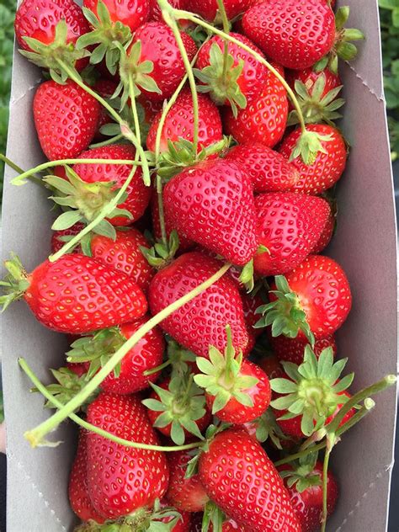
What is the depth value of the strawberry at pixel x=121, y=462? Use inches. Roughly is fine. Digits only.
13
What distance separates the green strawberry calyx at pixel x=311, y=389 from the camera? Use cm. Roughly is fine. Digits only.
33
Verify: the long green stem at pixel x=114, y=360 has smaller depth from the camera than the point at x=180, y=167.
yes
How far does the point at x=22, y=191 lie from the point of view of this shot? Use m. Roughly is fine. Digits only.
0.35
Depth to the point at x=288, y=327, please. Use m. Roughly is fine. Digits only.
0.34
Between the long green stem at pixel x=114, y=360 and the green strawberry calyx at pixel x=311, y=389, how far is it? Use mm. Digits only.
104
